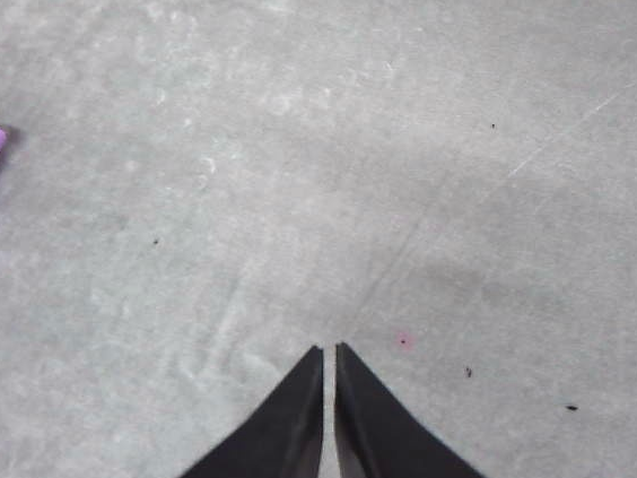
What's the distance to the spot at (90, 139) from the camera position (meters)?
0.340
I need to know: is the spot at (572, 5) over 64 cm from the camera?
No.
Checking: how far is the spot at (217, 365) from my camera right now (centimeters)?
28.4
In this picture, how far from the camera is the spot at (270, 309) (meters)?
0.292
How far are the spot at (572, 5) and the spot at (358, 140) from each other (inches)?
6.9
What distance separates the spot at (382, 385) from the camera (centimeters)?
10.2
